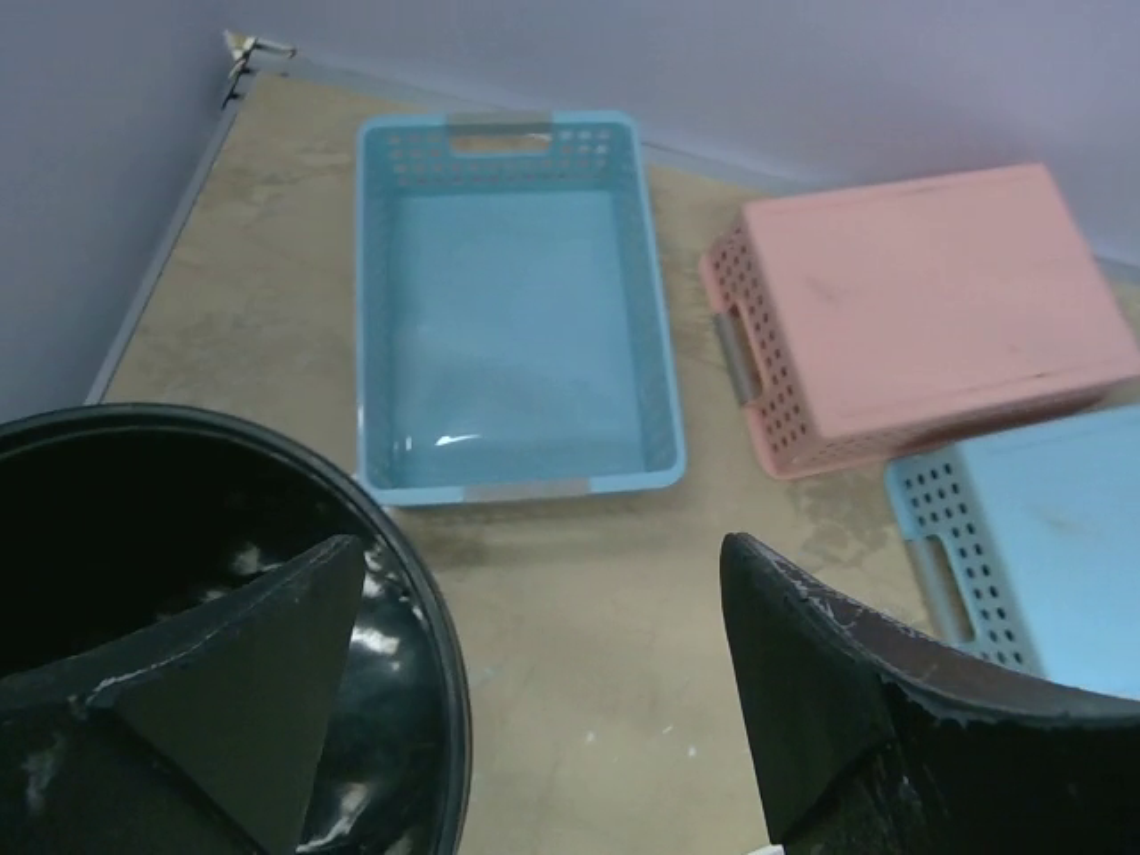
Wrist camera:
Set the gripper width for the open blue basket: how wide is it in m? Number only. 0.212
